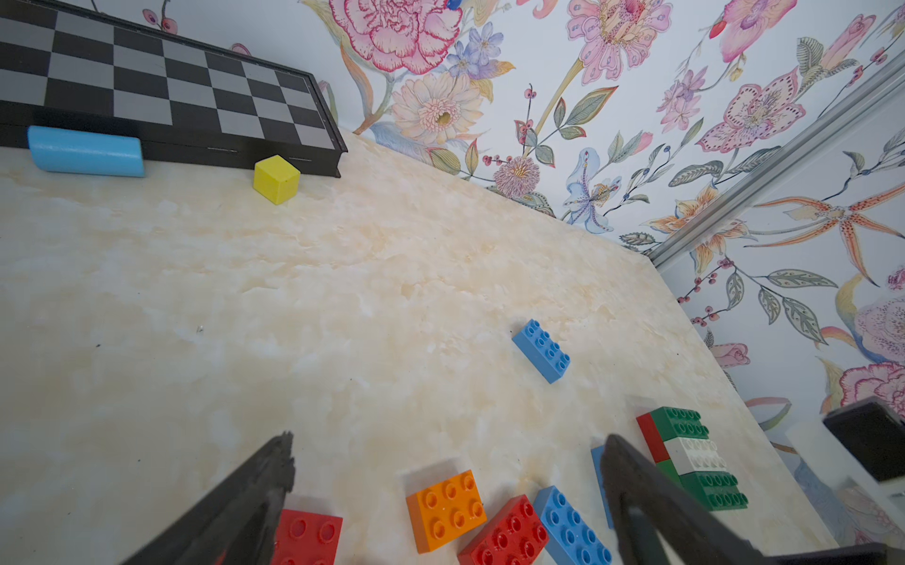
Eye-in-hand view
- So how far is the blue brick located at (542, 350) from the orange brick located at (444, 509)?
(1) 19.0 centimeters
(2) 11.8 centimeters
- (1)
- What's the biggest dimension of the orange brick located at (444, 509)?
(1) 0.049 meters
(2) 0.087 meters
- (1)
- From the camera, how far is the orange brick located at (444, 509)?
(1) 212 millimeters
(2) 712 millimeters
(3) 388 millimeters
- (1)
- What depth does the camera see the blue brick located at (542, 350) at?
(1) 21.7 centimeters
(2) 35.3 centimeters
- (2)
